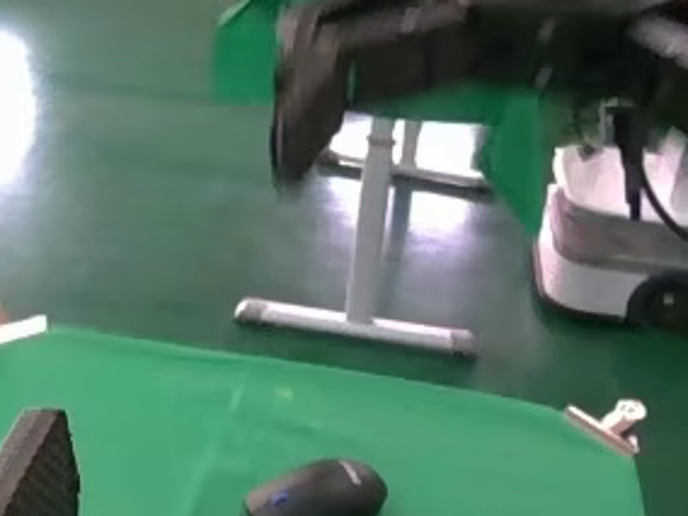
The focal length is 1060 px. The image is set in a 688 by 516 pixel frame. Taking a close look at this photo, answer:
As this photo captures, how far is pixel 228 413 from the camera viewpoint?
776mm

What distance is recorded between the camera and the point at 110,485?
707 millimetres

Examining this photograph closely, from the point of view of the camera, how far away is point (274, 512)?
663 mm

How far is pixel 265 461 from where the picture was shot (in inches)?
28.68

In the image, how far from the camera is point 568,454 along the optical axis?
73.7cm

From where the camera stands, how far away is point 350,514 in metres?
0.669

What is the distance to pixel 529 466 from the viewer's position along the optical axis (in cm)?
72.7
